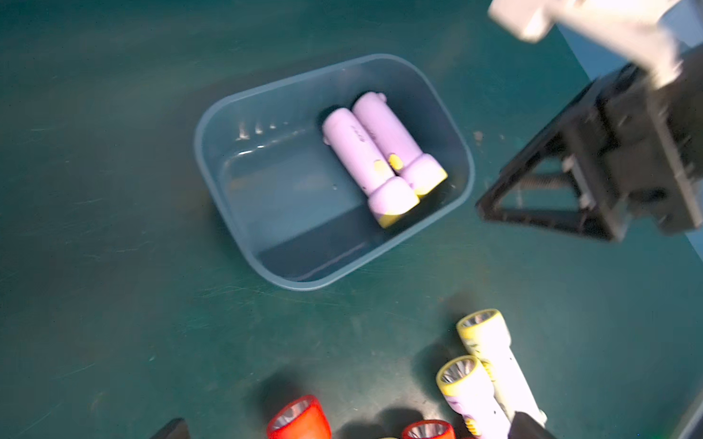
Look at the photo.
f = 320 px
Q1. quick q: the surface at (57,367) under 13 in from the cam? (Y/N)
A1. Y.

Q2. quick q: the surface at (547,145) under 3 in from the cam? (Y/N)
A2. N.

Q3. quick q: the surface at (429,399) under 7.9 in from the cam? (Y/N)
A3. N.

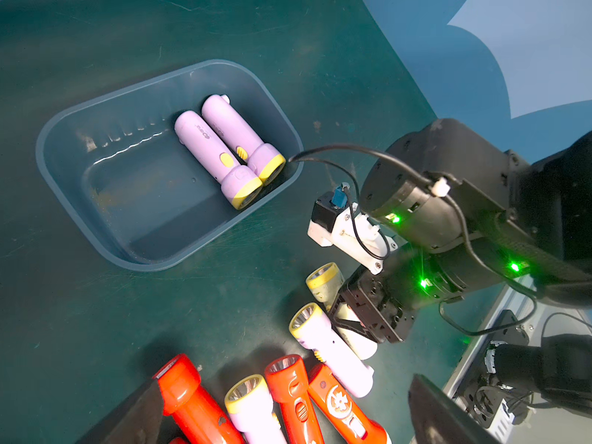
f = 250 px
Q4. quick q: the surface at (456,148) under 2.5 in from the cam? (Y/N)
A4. N.

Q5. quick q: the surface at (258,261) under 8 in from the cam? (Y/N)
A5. N.

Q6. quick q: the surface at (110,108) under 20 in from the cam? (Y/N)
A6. Y.

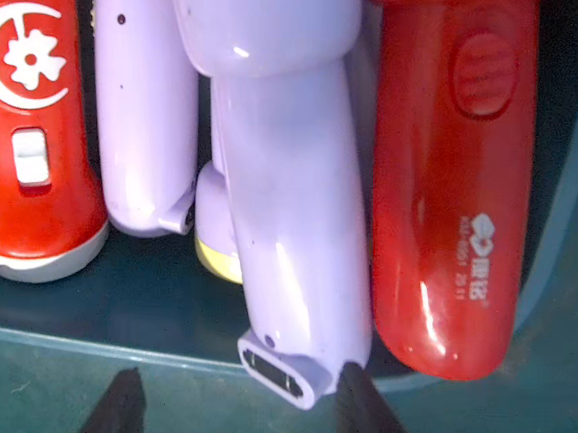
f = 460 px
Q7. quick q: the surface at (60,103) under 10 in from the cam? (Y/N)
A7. Y.

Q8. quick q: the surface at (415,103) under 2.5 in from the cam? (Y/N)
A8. N.

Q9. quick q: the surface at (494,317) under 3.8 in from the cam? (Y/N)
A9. N.

